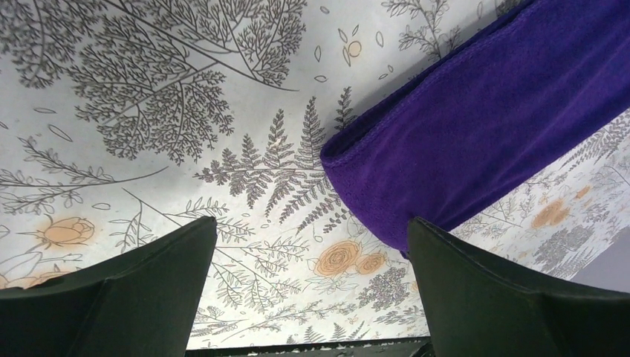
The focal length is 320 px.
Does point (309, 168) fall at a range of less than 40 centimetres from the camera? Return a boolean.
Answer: True
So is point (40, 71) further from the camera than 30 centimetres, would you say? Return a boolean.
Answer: False
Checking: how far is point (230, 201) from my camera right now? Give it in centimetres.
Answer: ~17.8 centimetres
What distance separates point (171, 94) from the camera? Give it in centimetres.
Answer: ~13.2 centimetres
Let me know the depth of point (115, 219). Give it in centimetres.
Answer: ~15.5 centimetres
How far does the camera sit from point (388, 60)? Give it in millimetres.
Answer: ~165 millimetres
